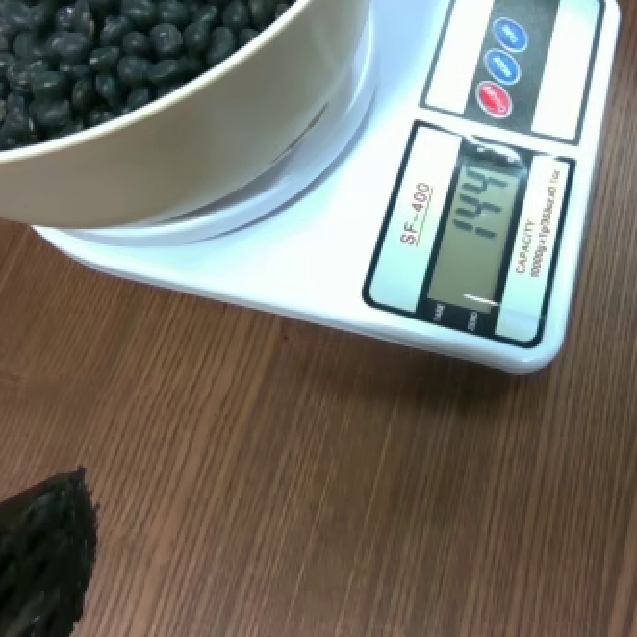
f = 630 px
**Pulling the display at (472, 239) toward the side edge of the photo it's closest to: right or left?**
Right

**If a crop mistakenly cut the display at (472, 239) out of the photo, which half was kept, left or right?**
Left

